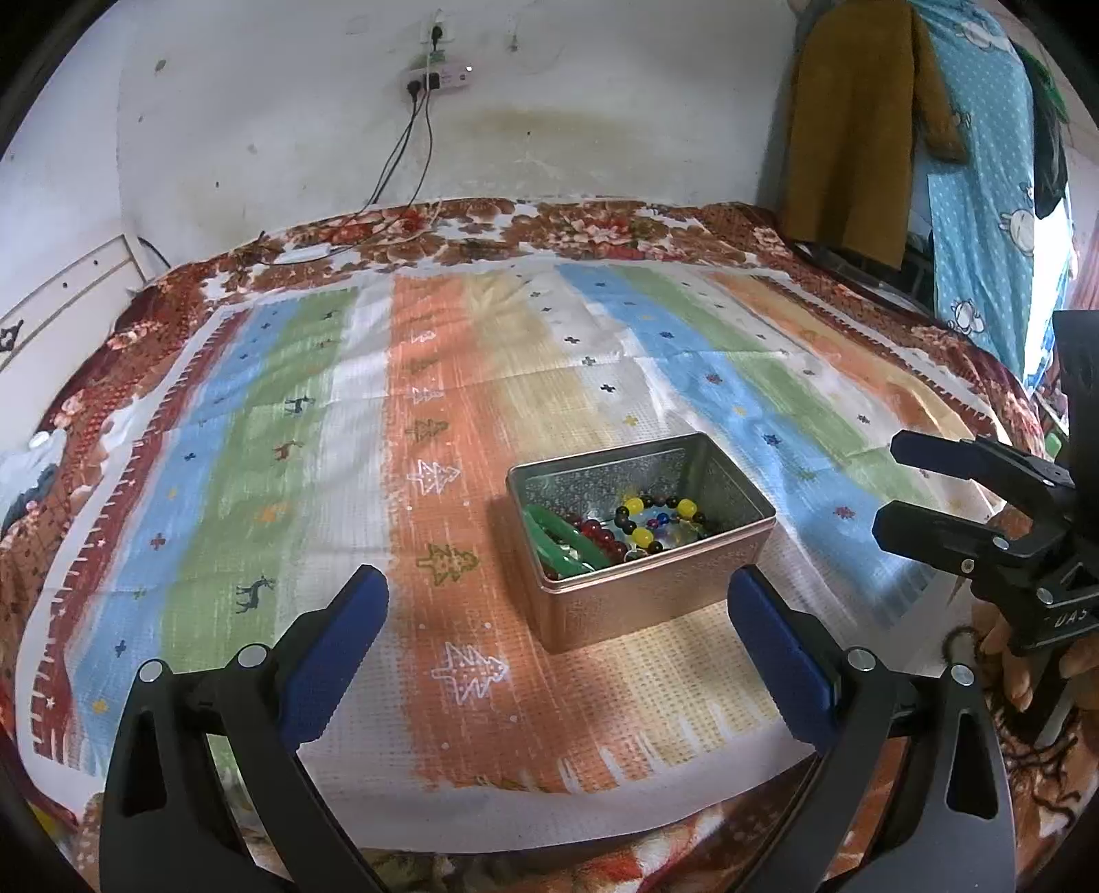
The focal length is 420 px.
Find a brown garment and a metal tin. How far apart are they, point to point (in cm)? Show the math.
Brown garment: pixel (860, 190), depth ~ 77.8 cm
Metal tin: pixel (619, 600), depth ~ 20.8 cm
Gap in the image plane ~ 115.3 cm
Depth gap = 77.8 - 20.8 = 57.0 cm
Total distance = sqrt(gap in the image plane**2 + depth gap**2) = sqrt(115.3**2 + 57.0**2) = 128.6 cm
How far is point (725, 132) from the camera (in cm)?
101.6
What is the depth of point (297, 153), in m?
0.733
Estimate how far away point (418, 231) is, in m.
0.900
